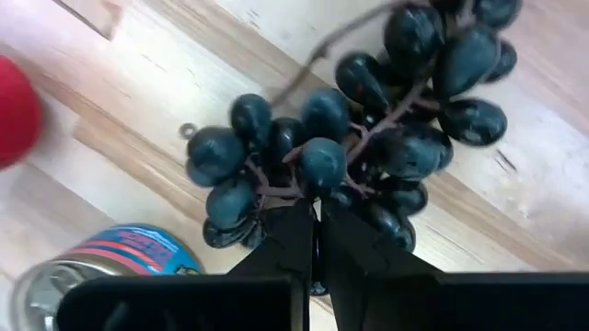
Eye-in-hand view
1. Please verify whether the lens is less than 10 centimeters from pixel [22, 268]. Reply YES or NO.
NO
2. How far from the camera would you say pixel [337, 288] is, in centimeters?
The depth is 8.4 centimeters.
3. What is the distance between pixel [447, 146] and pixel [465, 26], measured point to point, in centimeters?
It comes to 3.9 centimeters.
